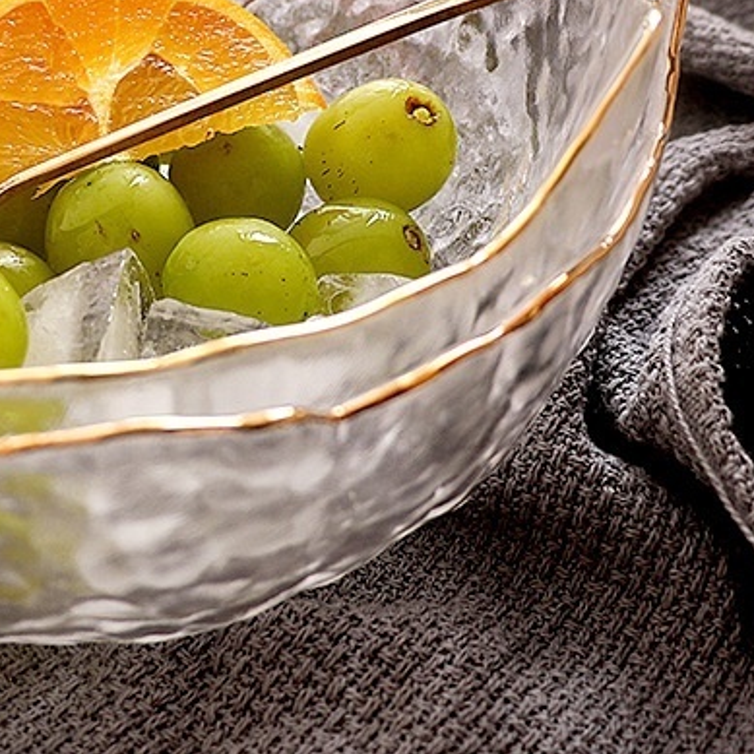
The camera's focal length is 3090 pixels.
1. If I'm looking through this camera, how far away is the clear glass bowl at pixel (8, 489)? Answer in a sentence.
The clear glass bowl at pixel (8, 489) appears at a camera distance of 42.8cm.
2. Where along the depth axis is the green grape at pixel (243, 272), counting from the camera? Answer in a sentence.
The distance between the lens and the green grape at pixel (243, 272) is 50.3cm.
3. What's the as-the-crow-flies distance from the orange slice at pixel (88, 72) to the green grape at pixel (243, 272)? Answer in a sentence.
The Euclidean distance from the orange slice at pixel (88, 72) to the green grape at pixel (243, 272) measures 7.2cm.
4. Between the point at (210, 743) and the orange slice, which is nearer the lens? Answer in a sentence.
In this photo, of the orange slice and the point at (210, 743), the one closer to the camera is the point at (210, 743).
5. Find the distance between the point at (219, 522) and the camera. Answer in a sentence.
The depth of the point at (219, 522) is 43.7cm.
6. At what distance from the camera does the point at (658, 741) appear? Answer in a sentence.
From the lens, the point at (658, 741) is about 48.0cm away.
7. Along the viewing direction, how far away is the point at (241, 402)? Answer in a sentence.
Relative to the camera, the point at (241, 402) sits at a depth of 43.6cm.
